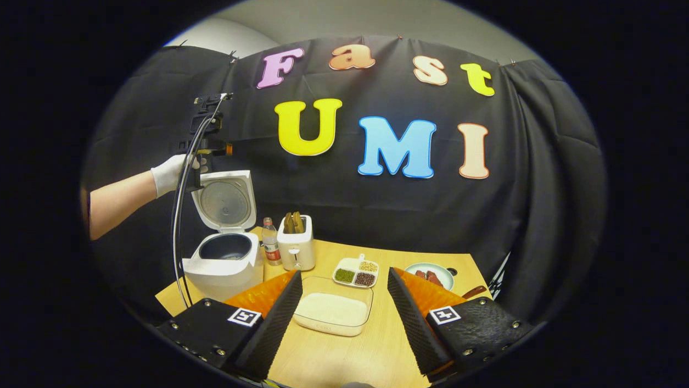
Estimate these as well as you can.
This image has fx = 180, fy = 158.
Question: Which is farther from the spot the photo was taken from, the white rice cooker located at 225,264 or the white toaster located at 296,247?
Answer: The white toaster is deeper.

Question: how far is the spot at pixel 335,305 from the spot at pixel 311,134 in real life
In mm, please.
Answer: The distance is about 779 mm.

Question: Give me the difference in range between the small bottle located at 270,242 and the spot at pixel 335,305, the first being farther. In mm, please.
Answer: Roughly 147 mm.

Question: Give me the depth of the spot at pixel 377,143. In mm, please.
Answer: Close to 744 mm.

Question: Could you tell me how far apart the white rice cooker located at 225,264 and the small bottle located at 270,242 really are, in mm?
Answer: Roughly 220 mm.

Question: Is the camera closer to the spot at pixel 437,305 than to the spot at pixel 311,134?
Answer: Yes

